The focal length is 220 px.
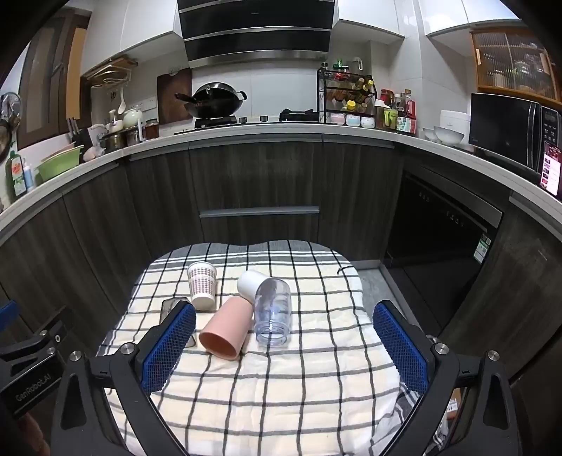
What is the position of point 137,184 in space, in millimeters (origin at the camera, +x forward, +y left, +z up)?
(905, 753, 289)

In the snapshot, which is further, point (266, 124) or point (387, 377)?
point (266, 124)

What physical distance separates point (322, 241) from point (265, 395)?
924 millimetres

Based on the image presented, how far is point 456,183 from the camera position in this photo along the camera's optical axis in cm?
54.8

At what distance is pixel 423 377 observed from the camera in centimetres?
5.6

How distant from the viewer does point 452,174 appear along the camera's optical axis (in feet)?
1.84

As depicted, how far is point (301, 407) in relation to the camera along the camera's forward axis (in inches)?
10.22

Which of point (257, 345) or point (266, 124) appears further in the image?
point (266, 124)

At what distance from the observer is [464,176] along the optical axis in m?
0.50

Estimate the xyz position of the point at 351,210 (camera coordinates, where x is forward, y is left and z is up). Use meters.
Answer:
(1.046, -0.340, 0.152)

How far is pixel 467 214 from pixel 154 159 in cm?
130.1

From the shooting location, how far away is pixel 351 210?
1046 mm

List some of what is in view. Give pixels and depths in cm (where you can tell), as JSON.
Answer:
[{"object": "patterned paper cup", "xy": [203, 290], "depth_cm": 42.1}, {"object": "white cup", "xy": [250, 282], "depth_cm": 43.2}, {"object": "checked cloth", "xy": [281, 386], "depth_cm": 29.5}, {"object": "clear plastic cup", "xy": [273, 312]}, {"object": "pink cup", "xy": [227, 332], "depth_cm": 31.7}, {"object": "smoky square cup", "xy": [168, 309]}]

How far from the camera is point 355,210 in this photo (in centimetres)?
104.7

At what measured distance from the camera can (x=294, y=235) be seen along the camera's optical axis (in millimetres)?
1109

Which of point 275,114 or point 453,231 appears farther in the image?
point 275,114

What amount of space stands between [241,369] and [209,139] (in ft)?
2.87

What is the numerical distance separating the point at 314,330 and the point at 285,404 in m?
0.16
